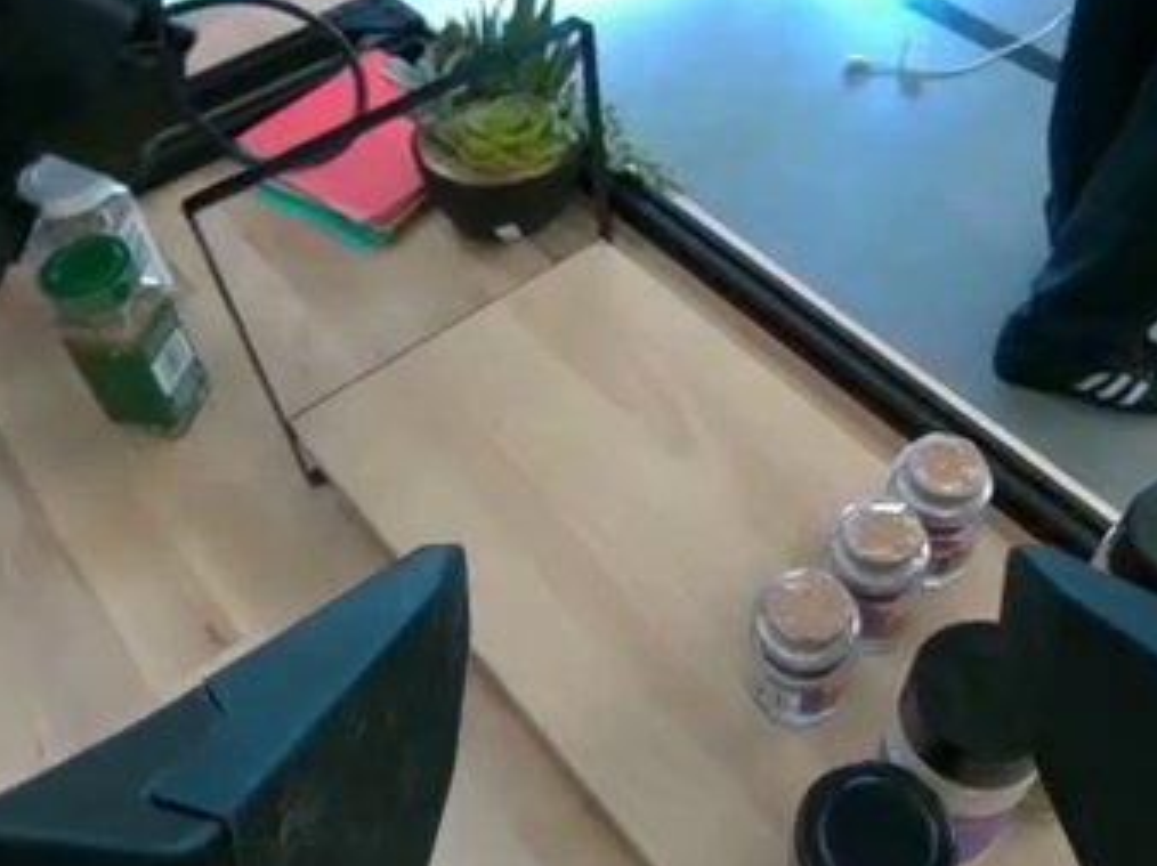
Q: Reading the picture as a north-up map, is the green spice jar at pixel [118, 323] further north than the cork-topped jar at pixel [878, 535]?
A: Yes
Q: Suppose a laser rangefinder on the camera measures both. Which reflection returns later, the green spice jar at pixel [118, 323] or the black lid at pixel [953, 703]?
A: The green spice jar
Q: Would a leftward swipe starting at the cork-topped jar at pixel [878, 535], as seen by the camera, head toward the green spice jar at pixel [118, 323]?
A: Yes
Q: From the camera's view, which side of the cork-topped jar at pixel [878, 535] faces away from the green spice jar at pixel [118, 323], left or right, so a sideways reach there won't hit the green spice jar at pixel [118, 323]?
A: Right
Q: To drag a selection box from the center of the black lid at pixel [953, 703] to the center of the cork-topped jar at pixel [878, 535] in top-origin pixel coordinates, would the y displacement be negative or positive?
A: Negative
